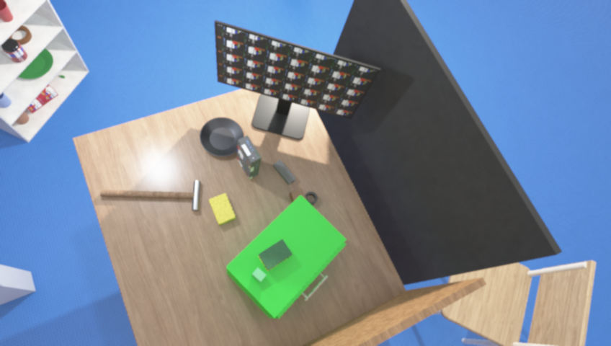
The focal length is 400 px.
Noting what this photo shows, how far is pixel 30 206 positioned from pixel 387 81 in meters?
2.047

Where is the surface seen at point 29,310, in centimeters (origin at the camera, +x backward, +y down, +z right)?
(-202.6, 70.3, -141.6)

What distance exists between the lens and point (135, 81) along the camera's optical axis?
2.566m

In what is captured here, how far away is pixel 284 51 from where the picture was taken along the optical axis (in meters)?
1.252

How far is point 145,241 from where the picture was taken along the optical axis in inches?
54.37

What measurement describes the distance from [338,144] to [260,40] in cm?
89.7

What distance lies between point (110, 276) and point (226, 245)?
110.0cm

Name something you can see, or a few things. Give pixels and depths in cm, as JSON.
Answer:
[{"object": "block", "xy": [284, 172], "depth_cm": 154.0}, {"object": "box", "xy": [248, 157], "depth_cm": 136.7}, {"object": "hammer", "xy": [159, 194], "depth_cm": 142.0}, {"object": "plate", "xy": [220, 136], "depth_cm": 156.2}]

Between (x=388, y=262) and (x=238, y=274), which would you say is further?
(x=388, y=262)

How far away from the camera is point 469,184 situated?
122.0cm

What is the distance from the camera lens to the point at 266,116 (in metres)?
1.622

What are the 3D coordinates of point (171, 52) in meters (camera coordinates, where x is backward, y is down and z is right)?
(-2.687, -0.815, -0.913)

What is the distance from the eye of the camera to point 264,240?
1288 mm

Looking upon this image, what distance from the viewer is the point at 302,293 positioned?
52.35 inches

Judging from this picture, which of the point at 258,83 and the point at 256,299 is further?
the point at 258,83

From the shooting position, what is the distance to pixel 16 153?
2280mm

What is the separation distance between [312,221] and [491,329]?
123.9 centimetres
